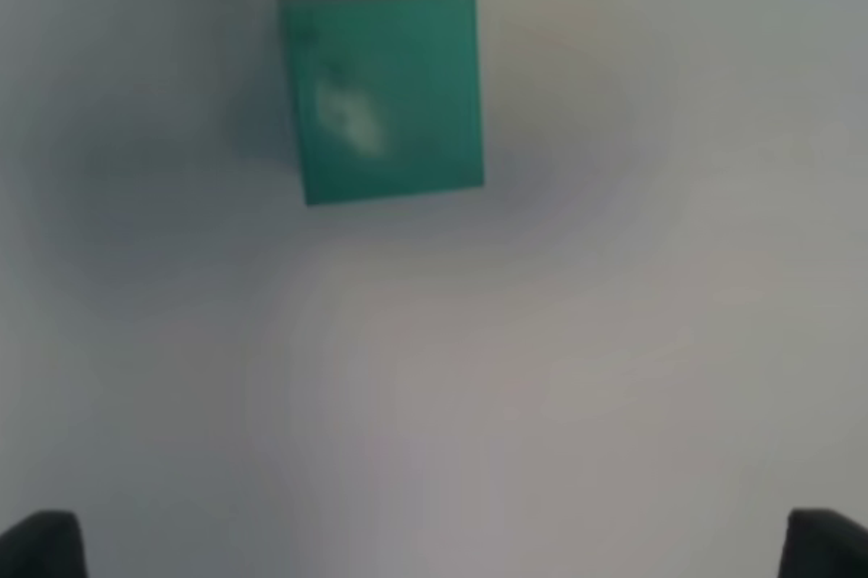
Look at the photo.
Question: Give the lateral move that would center the gripper on the teal-green cube seen at column 384, row 67.
Answer: Left: 1.0 centimetres

Question: depth from camera for the teal-green cube seen at column 384, row 67
Answer: 18.1 centimetres

Question: Give the up/down error between the gripper's forward axis and the teal-green cube seen at column 384, row 67, measured in the wrist camera view.
Answer: Up: 5.4 centimetres

